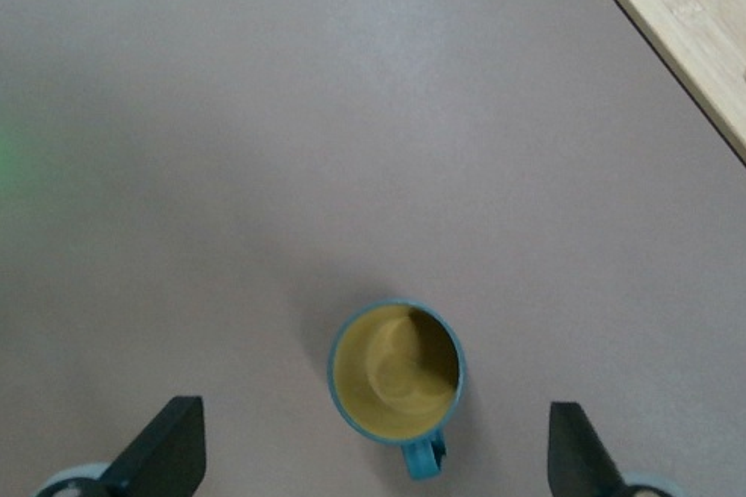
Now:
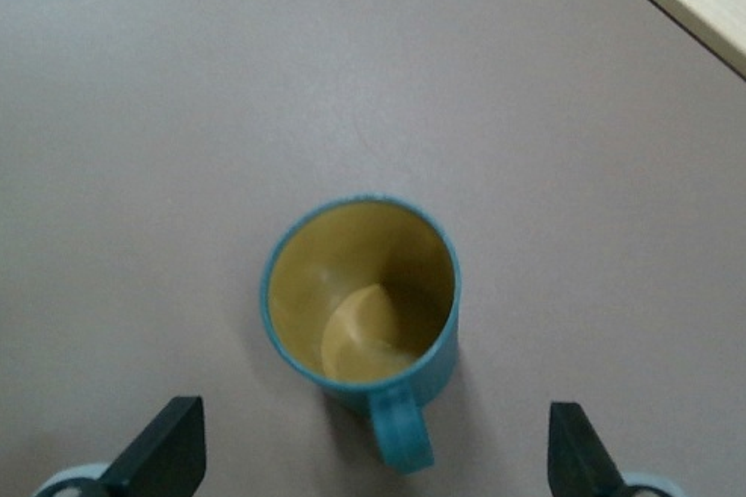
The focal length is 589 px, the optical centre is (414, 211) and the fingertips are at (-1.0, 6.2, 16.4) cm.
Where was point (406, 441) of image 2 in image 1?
[425, 469]
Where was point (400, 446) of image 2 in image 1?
[422, 473]
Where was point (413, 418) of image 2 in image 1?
[430, 457]
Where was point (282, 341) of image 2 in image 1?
[338, 391]
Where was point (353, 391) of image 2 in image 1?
[392, 443]
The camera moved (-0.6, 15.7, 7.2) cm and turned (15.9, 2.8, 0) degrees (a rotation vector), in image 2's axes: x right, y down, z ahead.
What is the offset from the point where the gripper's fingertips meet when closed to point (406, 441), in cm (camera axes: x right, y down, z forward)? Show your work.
In image 1: (425, 469)
Lens distortion: small
With the camera's turn undone = (425, 469) rotated by (-15.9, -2.8, 0) degrees = (395, 698)
Parallax in y = 698 - 441 = 257 px
Pixels from centre = 698 - 211 = 487 px
Depth = (focal length × move down - pixels from centre × move ahead) / parallax = (589 × 15.7 - 487 × 7.2) / 257 = (9247.3 - 3506.4) / 257 = 5740.9 / 257 = 22.3 cm
Right of the camera = (x - centre x) × depth / focal length = (406 - 414) × 22.3 / 589 = -0.3 cm
Down from the camera = (y - centre y) × depth / focal length = (441 - 211) × 22.3 / 589 = 8.7 cm
Offset = (right, down, depth) - fingertips = (-0.3, 8.7, 22.3) - (-1.0, 6.2, 16.4) = (0.7, 2.5, 5.9) cm
Between the fingers? no
